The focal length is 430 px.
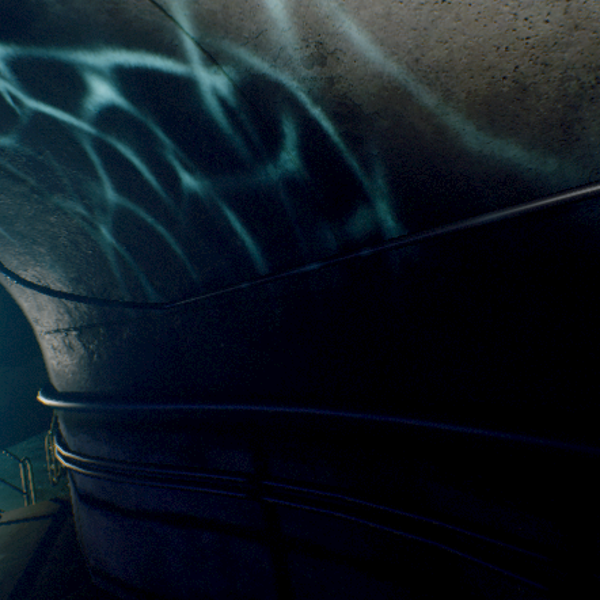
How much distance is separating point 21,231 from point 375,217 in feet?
8.77

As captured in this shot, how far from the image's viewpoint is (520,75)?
46.3 inches

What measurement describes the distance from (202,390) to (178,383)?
0.76ft

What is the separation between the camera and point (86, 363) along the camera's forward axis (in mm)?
3596

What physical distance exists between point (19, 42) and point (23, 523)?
5706 mm

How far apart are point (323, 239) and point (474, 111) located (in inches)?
37.4

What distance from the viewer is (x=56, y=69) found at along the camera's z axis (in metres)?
1.94

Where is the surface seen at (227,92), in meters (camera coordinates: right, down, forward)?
(-0.32, -0.90, 1.80)

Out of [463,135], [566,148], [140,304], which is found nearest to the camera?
[566,148]

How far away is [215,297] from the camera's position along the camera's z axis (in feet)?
8.85

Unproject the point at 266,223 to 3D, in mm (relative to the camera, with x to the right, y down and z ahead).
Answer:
(-172, -406, 2220)

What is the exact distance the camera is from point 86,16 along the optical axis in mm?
1666

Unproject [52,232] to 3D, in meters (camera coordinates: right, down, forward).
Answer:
(-1.74, -0.48, 3.03)

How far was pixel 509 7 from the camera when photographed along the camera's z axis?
3.53ft

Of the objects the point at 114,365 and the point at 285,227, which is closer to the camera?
the point at 285,227

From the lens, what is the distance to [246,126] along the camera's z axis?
6.23ft

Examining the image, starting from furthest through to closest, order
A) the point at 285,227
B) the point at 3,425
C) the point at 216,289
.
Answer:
the point at 3,425 > the point at 216,289 > the point at 285,227

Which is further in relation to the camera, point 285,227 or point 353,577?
point 353,577

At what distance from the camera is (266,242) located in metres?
2.29

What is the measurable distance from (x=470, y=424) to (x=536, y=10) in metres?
1.42

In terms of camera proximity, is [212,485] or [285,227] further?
[212,485]

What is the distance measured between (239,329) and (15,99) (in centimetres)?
172

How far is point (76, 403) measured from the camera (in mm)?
3619
